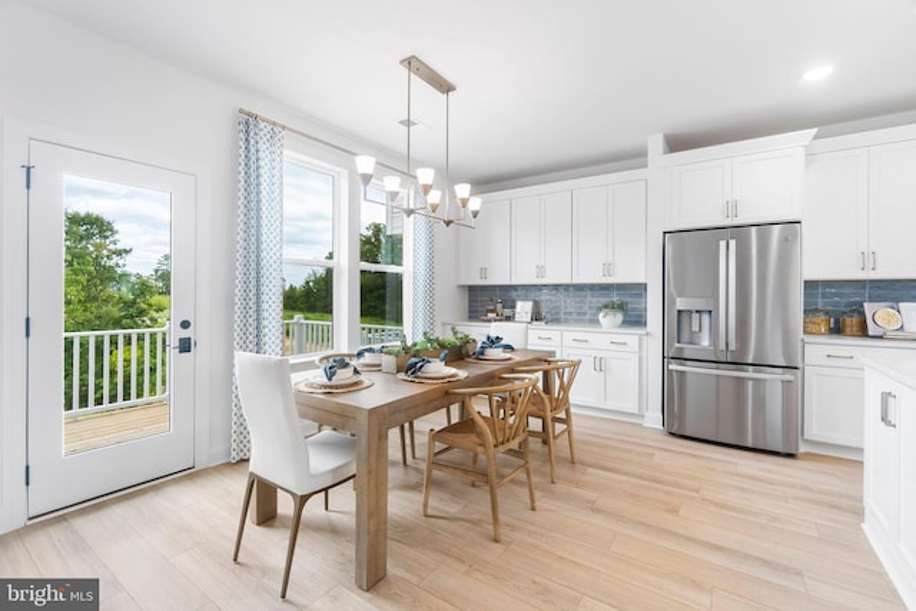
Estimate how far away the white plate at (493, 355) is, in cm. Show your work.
Endpoints: (477, 356), (512, 356)
Real size ≈ 26.0 cm
Size in the image = 512 − 477 = 35 px
Focal length ≈ 410 px
Depth = focal length × real size / size in the image = 410 × 26.0 / 35 = 304.6 cm
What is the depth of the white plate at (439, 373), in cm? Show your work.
Endpoints: (416, 377), (457, 370)
Real size ≈ 23.3 cm
Size in the image = √((457 − 416)² + (377 − 370)²) = 42 px
Depth = focal length × real size / size in the image = 410 × 23.3 / 42 = 227.5 cm
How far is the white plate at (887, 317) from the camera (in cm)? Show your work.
Endpoints: (872, 318), (902, 318)
Real size ≈ 24.3 cm
Size in the image = 902 − 872 = 30 px
Depth = focal length × real size / size in the image = 410 × 24.3 / 30 = 332.1 cm
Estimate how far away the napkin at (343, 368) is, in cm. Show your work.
Endpoints: (321, 372), (359, 372)
Real size ≈ 19.7 cm
Size in the image = 359 − 321 = 38 px
Depth = focal length × real size / size in the image = 410 × 19.7 / 38 = 212.6 cm
